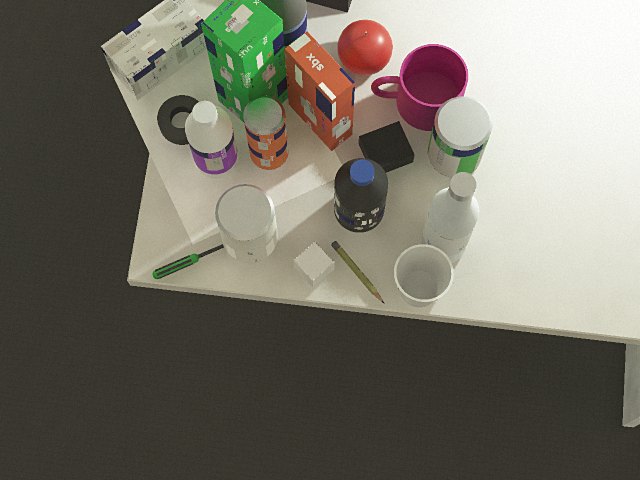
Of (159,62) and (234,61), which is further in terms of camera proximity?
(159,62)

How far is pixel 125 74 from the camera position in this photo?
1511mm

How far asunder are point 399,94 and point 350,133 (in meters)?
0.085

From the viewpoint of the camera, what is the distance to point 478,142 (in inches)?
56.62

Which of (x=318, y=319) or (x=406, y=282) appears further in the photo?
(x=318, y=319)

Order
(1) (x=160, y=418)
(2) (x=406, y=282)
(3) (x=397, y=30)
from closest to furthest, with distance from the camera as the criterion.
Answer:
(2) (x=406, y=282) → (3) (x=397, y=30) → (1) (x=160, y=418)

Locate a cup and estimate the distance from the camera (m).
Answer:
(423, 274), 1.498 m

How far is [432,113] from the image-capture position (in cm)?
150.3

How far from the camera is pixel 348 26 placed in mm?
1545

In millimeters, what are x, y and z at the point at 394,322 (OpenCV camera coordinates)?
(140, 155, 2134)

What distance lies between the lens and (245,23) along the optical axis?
53.42 inches

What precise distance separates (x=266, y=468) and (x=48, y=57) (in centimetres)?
93.4

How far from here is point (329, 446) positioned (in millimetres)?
2068

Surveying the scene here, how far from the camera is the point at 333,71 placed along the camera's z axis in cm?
140.0

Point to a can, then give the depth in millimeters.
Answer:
(266, 132), 1420 millimeters

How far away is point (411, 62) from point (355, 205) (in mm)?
239

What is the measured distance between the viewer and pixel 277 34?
54.32 inches

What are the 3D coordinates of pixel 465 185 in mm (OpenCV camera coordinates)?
(165, -62, 1293)

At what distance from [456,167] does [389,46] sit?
7.55 inches
